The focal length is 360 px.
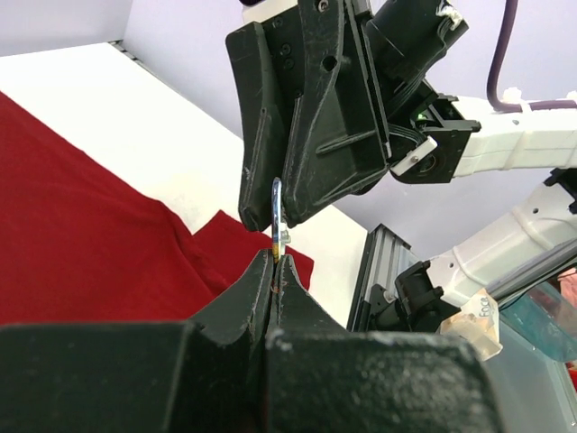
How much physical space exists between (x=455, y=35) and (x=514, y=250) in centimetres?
29.5

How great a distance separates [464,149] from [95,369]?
321 millimetres

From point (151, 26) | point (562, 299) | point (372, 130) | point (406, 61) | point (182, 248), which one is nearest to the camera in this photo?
point (372, 130)

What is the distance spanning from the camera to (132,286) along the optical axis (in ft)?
1.361

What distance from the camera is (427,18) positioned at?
227 millimetres

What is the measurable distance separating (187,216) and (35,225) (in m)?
0.195

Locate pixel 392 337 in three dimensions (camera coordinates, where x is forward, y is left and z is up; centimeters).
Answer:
(3.3, -1.0, -1.1)

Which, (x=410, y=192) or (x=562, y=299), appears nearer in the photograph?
(x=410, y=192)

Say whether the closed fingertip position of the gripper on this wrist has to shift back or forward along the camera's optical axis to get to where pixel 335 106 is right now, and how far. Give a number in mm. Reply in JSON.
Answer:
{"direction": "forward", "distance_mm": 40}

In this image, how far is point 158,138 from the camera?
0.631 metres

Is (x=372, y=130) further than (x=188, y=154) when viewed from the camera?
No

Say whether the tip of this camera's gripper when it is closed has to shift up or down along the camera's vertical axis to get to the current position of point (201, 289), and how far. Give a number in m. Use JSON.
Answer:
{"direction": "down", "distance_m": 0.071}

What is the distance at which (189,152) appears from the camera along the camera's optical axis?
653 millimetres

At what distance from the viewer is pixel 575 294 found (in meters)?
1.179

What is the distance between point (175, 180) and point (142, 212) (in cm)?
10.2

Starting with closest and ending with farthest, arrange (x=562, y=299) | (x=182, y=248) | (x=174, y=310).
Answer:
(x=174, y=310), (x=182, y=248), (x=562, y=299)

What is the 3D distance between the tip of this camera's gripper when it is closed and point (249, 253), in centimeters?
40.9

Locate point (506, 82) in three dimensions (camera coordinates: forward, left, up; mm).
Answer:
(615, -386, 242)

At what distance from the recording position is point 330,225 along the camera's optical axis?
2.408 feet

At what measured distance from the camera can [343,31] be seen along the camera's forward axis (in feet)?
0.610

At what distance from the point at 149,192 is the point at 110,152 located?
0.091 m

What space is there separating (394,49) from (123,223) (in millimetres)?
387

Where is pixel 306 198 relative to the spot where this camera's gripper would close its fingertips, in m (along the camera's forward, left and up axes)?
(0.007, -0.013, 0.027)

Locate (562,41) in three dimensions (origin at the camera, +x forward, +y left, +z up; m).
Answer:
(0.567, -0.445, 0.290)

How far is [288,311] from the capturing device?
8.4cm

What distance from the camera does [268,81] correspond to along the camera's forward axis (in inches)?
7.34

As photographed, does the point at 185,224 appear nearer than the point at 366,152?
No
